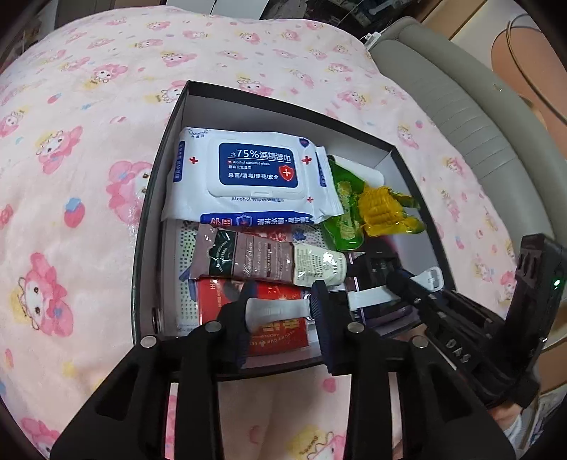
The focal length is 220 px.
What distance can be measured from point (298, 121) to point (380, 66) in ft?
3.424

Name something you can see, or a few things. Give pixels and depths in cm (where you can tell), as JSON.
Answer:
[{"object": "wipes pack", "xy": [248, 177], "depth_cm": 18.7}, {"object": "green-and-yellow snack bag", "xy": [369, 208], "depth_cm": 22.9}, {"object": "hand cream tube", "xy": [262, 260], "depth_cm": 16.6}, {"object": "red packet", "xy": [280, 333]}, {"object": "pink blanket", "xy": [71, 198]}, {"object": "black box", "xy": [282, 106], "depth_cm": 21.0}]

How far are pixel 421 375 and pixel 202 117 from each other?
10.23 inches

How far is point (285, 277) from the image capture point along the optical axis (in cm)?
16.7

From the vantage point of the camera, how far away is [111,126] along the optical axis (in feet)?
0.656

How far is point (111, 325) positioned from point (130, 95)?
331mm

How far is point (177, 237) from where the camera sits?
0.163 m

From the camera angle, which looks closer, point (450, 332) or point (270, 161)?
point (450, 332)

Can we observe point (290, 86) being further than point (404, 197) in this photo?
Yes

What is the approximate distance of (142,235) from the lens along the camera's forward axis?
94mm

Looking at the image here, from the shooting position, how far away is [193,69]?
31.8 centimetres

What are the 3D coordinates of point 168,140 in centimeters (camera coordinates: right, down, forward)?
(-8.2, -6.6, 13.3)

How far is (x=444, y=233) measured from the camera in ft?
1.111

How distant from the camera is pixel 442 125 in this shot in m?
0.590

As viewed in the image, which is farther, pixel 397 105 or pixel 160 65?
pixel 397 105

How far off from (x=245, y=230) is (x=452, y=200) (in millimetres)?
503

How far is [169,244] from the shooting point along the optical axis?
15.8cm

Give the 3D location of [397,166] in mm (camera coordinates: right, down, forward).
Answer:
(173, -96, 283)
